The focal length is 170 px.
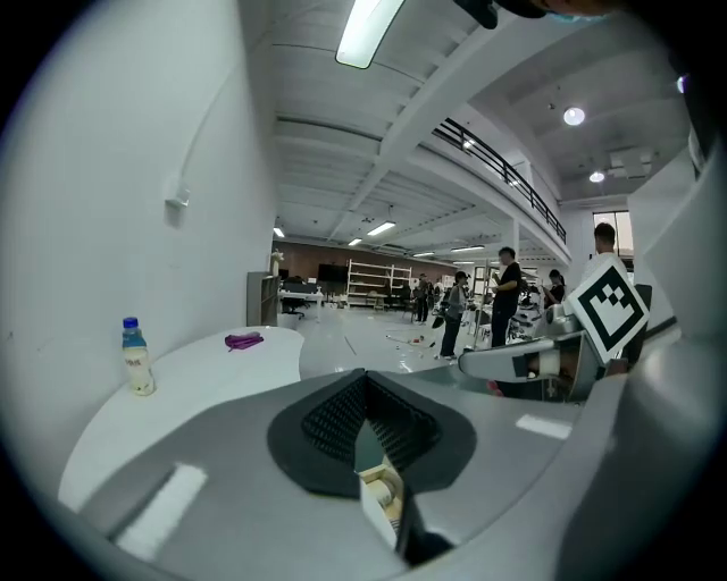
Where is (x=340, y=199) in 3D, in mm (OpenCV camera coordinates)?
(-435, -1755, 3206)

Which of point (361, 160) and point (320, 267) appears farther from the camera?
point (320, 267)

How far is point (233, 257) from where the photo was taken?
3.436 feet

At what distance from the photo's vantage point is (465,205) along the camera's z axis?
2.862 metres

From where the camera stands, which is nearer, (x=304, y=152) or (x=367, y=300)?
(x=304, y=152)

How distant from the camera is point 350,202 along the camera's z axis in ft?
10.622

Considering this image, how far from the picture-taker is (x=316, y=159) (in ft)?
6.556

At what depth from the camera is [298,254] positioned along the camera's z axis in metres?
4.867

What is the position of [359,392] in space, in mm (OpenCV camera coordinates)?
(-1, 64, 94)

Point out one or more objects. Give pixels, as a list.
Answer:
- drawer (381,491)

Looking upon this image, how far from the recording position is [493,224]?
3.299 meters

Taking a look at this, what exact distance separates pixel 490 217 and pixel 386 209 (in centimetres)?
224.5

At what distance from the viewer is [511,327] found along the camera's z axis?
2717 millimetres

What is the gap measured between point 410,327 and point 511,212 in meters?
3.674

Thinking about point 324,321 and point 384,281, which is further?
point 384,281

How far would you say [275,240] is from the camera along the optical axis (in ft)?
15.374

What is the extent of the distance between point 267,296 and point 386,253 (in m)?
4.146

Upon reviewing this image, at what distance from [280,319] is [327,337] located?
154.4 centimetres
